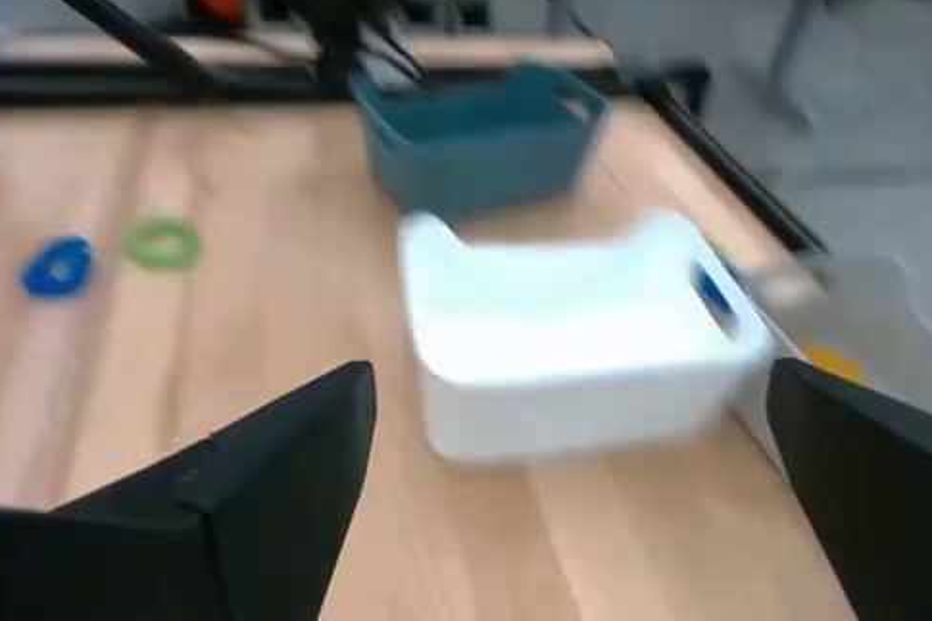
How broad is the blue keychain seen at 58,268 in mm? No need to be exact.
44mm
